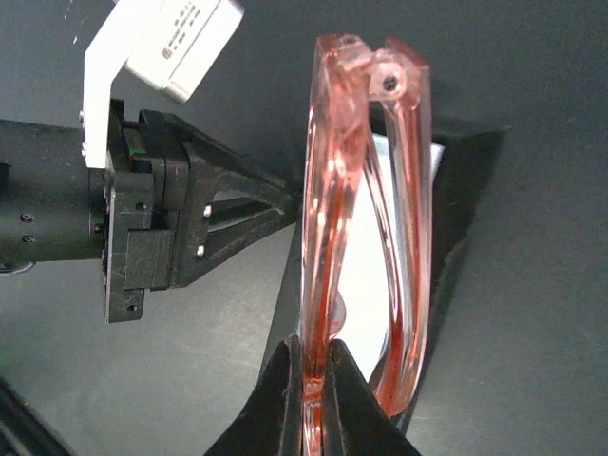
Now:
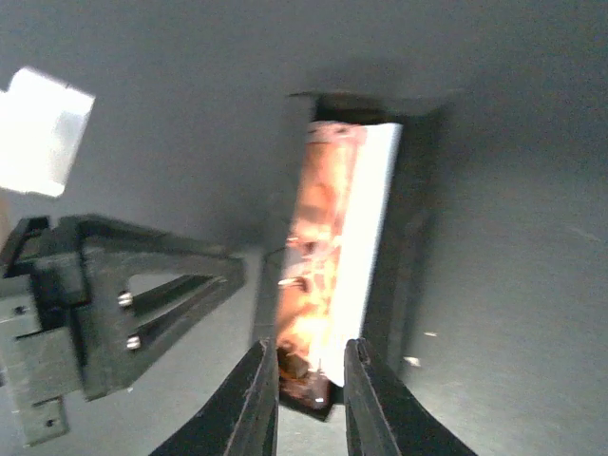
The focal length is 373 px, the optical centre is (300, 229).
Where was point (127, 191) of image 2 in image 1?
hidden
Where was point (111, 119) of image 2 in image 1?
hidden
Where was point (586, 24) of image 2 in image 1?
out of view
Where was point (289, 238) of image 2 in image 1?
moved
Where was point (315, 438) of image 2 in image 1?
hidden
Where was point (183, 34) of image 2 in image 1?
out of view
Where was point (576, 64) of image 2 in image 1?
out of view
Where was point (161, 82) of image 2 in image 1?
hidden
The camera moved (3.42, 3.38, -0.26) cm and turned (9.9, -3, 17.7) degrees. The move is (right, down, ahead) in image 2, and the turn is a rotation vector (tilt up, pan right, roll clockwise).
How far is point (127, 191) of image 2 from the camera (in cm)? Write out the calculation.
In image 1: hidden, so can't triangulate
Depth by eye ≈ 27.1 cm
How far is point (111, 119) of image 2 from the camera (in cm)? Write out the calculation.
In image 1: hidden, so can't triangulate
Depth by eye ≈ 27.5 cm
